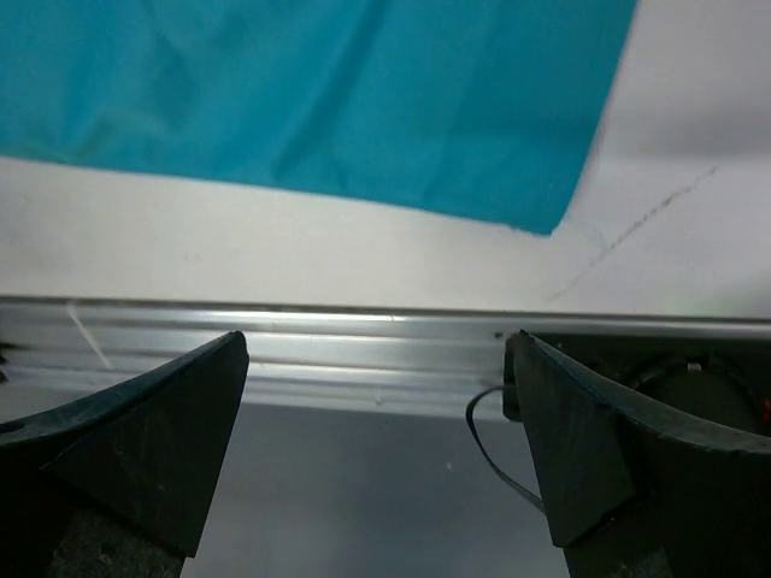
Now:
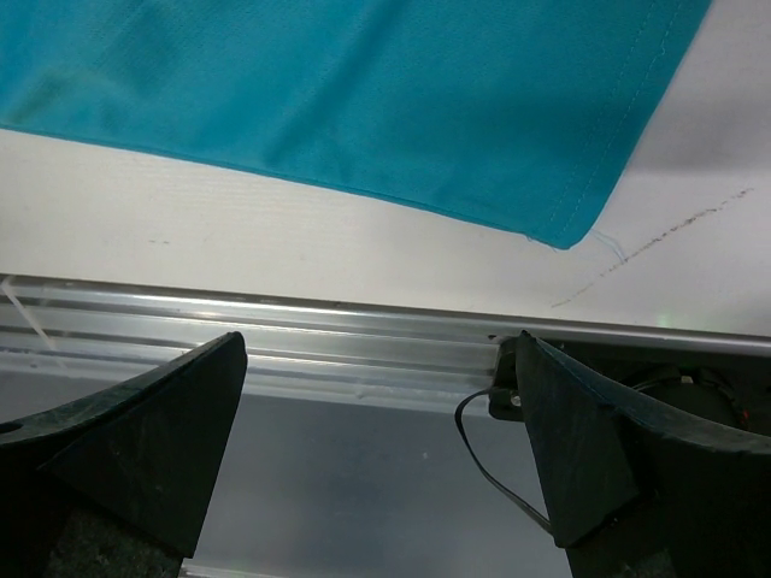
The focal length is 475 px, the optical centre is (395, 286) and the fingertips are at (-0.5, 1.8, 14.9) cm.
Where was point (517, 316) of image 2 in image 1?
[519, 311]
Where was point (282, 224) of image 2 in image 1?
[294, 234]
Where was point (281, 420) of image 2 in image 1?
[310, 432]
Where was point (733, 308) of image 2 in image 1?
[729, 291]
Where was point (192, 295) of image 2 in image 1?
[224, 308]
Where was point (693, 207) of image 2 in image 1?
[667, 189]
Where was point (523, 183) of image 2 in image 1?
[498, 175]
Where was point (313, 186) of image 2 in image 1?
[316, 195]
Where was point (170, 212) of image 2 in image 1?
[201, 230]
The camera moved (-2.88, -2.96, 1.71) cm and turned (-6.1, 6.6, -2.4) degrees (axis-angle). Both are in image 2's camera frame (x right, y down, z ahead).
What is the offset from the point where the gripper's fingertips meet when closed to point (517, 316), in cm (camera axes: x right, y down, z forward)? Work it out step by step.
Match in image 1: (519, 311)
Lens distortion: small
Corrected for the turn = (519, 311) rotated by (6.1, -6.6, 2.4) degrees = (462, 264)
Disparity in x = 462 - 517 = -55 px
Pixels from centre = 462 - 395 = 67 px
Depth = (focal length * move right - pixels from centre * move ahead) / disparity = (475 * (-2.88) - 67 * 1.71) / (-55) = (-1368 - 114.57) / (-55) = -1482.57 / (-55) = 27.0 cm
Right of the camera = (x - centre x) * depth / focal length = (517 - 395) * 27.0 / 475 = 6.9 cm
Down from the camera = (y - centre y) * depth / focal length = (316 - 286) * 27.0 / 475 = 1.7 cm
Offset = (right, down, depth) - fingertips = (6.9, 1.7, 27.0) - (-0.5, 1.8, 14.9) = (7.4, -0.1, 12.1) cm
Between the fingers? no
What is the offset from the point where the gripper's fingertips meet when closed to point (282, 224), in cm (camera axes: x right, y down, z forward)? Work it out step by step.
Match in image 1: (294, 234)
Lens distortion: small
Corrected for the turn = (294, 234) rotated by (6.1, -6.6, 2.4) degrees = (236, 174)
Disparity in y = 174 - 224 = -50 px
Pixels from centre = 174 - 286 = -112 px
Depth = (focal length * move down - pixels from centre * move ahead) / disparity = (475 * (-2.96) - (-112) * 1.71) / (-50) = (-1406 - (-191.52)) / (-50) = -1214.48 / (-50) = 24.3 cm
Right of the camera = (x - centre x) * depth / focal length = (282 - 395) * 24.3 / 475 = -5.8 cm
Down from the camera = (y - centre y) * depth / focal length = (224 - 286) * 24.3 / 475 = -3.2 cm
Offset = (right, down, depth) - fingertips = (-5.8, -3.2, 24.3) - (-0.5, 1.8, 14.9) = (-5.3, -5.0, 9.4) cm
Between the fingers? no
